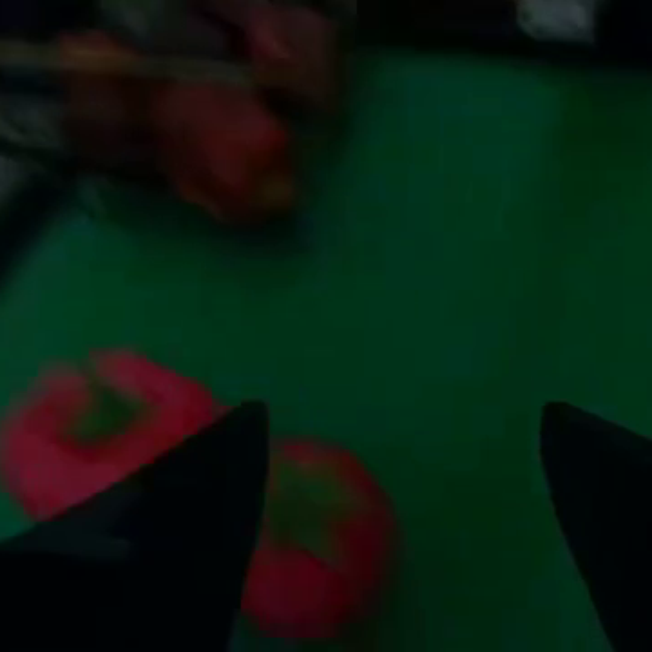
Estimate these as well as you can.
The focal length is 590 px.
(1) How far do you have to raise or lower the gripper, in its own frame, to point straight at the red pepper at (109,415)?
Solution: 3.4 cm down
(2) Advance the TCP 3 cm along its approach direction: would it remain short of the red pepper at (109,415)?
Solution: Yes
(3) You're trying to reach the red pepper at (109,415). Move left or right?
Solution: Left
